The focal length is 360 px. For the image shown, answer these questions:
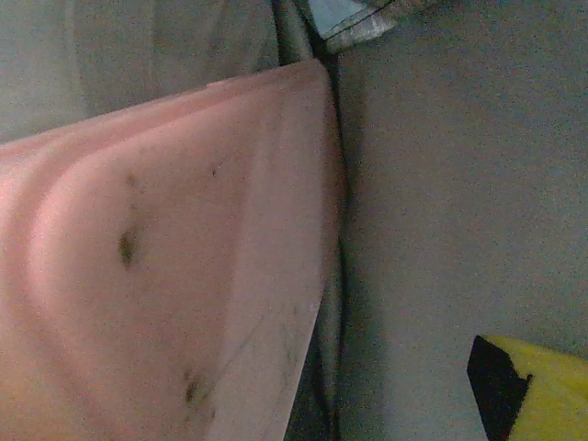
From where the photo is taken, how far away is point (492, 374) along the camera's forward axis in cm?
8.3

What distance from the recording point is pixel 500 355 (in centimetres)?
8.0

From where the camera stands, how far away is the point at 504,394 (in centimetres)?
7.9

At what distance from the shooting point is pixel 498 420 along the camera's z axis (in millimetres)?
82
